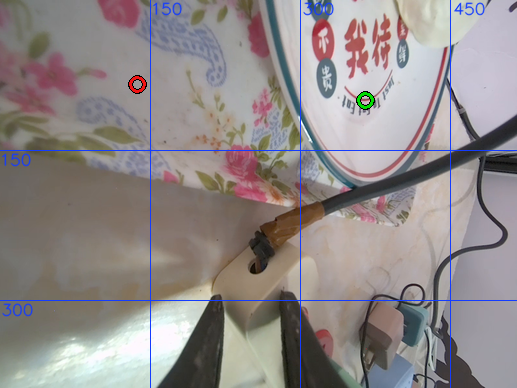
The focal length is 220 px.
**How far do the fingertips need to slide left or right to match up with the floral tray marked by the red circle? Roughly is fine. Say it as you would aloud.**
left by four centimetres

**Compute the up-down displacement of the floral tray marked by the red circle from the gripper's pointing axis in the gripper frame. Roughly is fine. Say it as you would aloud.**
up by eight centimetres

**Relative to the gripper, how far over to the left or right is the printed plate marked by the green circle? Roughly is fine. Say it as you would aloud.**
right by eight centimetres

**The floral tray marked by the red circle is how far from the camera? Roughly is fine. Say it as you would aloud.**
seven centimetres

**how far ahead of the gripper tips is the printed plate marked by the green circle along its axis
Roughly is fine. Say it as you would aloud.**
nine centimetres

